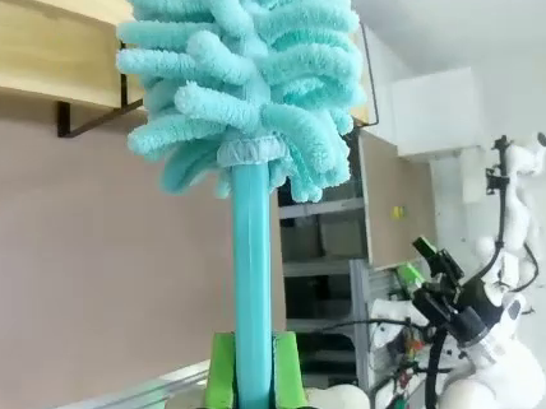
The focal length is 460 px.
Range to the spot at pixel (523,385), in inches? 25.0 in
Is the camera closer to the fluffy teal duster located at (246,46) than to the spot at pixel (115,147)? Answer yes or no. yes
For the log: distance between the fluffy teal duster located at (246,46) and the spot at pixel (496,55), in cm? 355.8 cm
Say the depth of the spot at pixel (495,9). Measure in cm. 243.6 cm
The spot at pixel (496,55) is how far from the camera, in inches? 120.4 in
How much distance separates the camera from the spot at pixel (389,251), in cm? 210.4 cm
